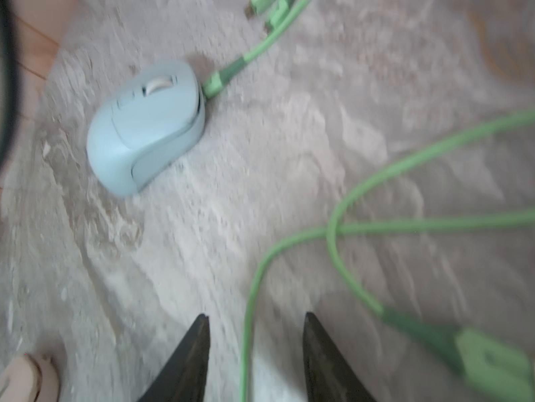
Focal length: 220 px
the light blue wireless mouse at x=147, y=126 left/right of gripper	left
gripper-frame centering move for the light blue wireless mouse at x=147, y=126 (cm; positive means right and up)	-6.6, 6.4
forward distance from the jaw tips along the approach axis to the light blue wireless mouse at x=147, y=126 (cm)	7.2
